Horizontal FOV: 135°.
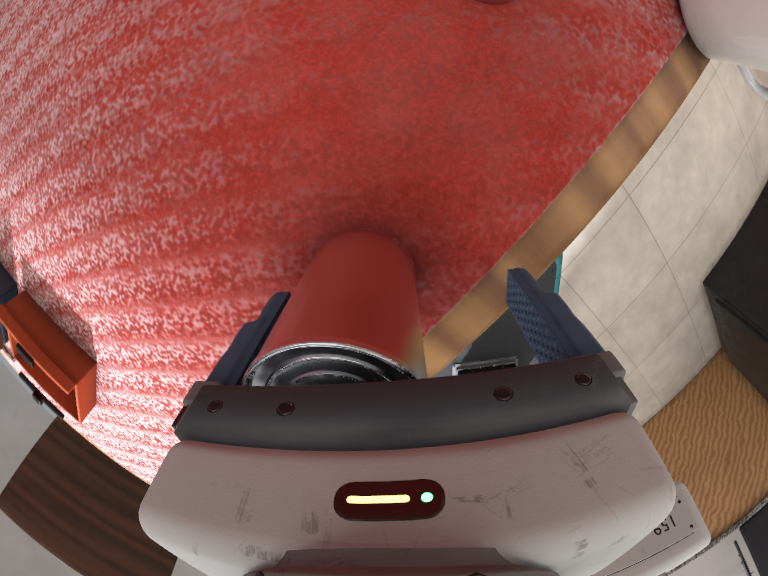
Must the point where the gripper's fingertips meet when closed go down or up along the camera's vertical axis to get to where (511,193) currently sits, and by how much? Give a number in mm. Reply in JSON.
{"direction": "up", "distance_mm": 58}

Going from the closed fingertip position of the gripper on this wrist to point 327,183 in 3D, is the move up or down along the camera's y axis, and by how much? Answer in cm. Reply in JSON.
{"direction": "up", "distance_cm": 6.2}

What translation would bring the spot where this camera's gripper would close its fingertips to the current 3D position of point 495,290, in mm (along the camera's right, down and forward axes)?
(65, -3, 40)

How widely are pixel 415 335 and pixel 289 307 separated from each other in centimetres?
4.6

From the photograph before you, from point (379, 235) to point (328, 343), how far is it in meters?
0.102

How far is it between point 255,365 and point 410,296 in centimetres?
7.1

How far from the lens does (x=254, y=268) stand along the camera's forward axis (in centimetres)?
19.5

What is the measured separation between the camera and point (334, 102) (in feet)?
0.494

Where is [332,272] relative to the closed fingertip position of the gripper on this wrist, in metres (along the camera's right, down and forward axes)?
(-0.028, -0.011, -0.037)

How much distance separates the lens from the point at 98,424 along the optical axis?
1.010ft

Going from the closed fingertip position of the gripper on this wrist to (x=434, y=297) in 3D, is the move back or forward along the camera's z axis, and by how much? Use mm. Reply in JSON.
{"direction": "forward", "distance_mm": 37}

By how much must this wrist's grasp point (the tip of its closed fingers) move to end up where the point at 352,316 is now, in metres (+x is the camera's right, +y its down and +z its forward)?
(-0.017, 0.004, -0.066)

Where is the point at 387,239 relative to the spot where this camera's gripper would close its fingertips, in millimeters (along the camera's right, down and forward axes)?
(-6, -31, 11)

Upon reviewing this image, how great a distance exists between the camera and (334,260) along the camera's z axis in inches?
5.47

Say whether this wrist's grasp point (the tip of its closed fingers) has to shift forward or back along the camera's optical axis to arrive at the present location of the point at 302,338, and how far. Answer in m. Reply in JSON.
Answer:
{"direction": "back", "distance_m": 0.078}

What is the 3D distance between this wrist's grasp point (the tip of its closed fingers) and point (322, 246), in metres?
0.053

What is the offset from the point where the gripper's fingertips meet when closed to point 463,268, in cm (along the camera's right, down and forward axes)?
(4.0, -1.6, 2.7)

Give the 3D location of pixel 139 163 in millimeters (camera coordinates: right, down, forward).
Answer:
(-162, -83, 162)

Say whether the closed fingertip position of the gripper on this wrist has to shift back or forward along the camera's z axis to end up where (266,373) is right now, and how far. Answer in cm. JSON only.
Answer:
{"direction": "back", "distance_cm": 6.9}

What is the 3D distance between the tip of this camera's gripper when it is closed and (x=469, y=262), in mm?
54
